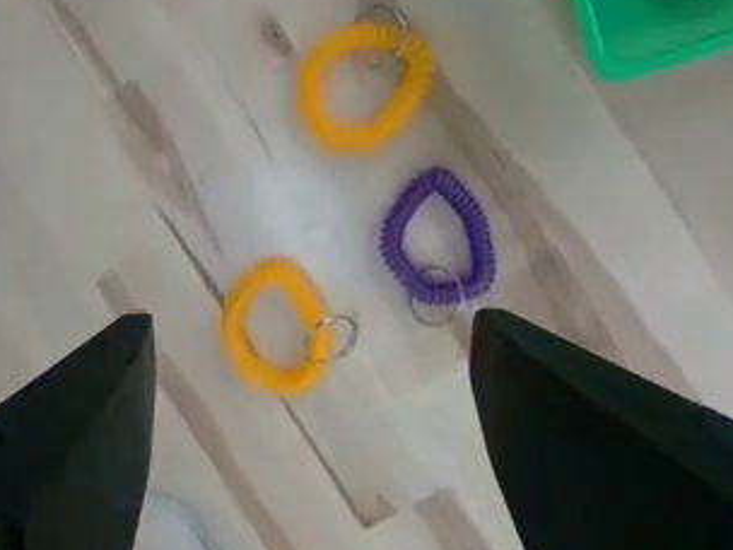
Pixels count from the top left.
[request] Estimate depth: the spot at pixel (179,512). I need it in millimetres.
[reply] 362 mm
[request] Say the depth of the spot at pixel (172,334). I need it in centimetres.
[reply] 34.5 cm
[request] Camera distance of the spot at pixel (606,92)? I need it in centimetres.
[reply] 31.3 cm
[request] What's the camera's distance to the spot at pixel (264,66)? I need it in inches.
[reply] 12.6 in
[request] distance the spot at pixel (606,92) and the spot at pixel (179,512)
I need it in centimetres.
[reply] 25.8 cm
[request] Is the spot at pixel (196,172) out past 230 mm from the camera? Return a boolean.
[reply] True
